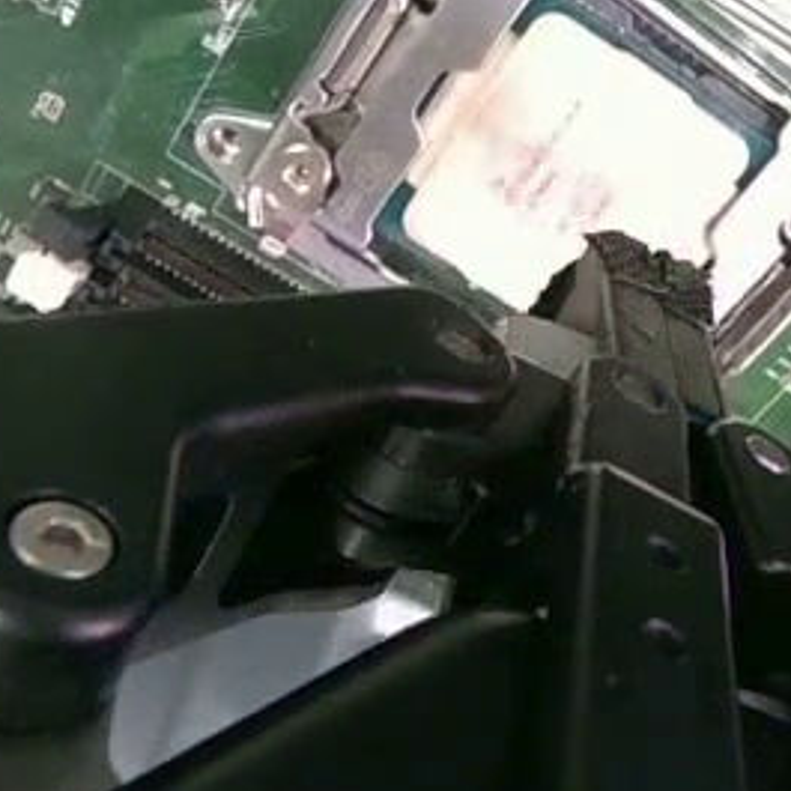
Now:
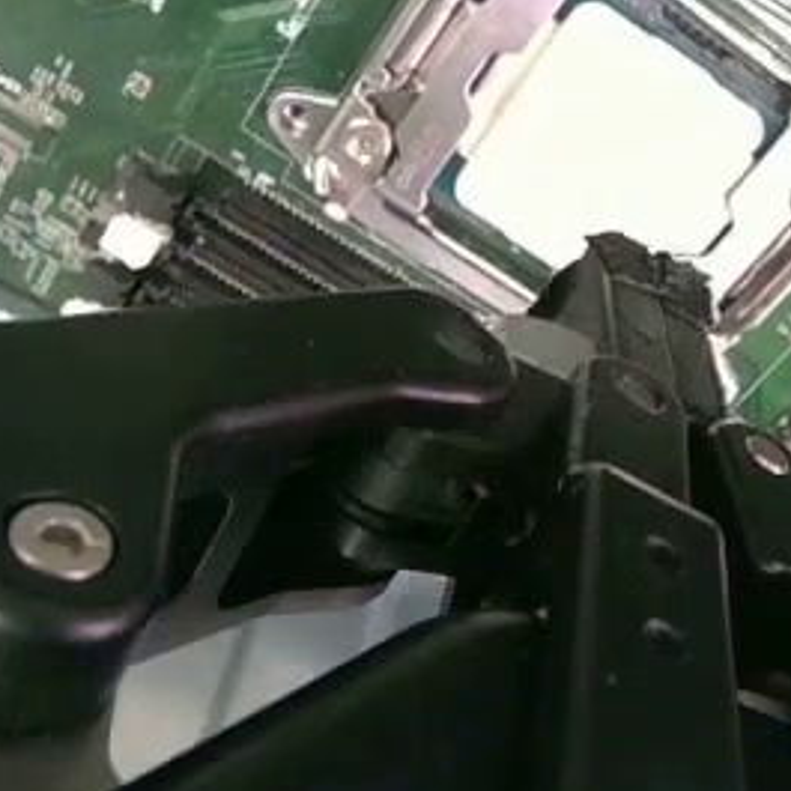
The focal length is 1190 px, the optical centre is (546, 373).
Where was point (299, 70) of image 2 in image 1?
[229, 89]
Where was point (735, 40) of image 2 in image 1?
[716, 55]
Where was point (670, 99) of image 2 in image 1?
[642, 122]
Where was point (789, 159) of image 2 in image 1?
[778, 188]
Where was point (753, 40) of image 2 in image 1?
[736, 55]
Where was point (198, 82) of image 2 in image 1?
[116, 102]
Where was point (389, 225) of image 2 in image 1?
[332, 260]
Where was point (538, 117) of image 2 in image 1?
[495, 142]
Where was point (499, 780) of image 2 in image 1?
on the gripper
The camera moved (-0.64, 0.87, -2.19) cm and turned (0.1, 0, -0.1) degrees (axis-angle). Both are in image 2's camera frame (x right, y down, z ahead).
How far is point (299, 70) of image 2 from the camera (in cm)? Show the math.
Same point in image 1: (229, 89)
Lens distortion: small
Corrected for the turn = (229, 89) rotated by (-0.1, 0, 0.1) degrees = (230, 91)
Shift in x = 230 - 299 = -69 px
Pixels from centre = 230 - 546 = -316 px
Depth = (focal length * move right - pixels from centre * move ahead) / shift = (1190 * (-0.64) - (-316) * (-2.19)) / (-69) = (-761.6 - 692.04) / (-69) = -1453.64 / (-69) = 21.1 cm
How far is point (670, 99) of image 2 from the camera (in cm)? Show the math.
Same point in image 1: (642, 122)
Lens distortion: small
Corrected for the turn = (642, 122) rotated by (-0.1, 0, 0.1) degrees = (642, 124)
Shift in x = 642 - 670 = -28 px
Pixels from centre = 642 - 546 = 96 px
Depth = (focal length * move right - pixels from centre * move ahead) / shift = (1190 * (-0.64) - 96 * (-2.19)) / (-28) = (-761.6 - (-210.24)) / (-28) = -551.36 / (-28) = 19.7 cm
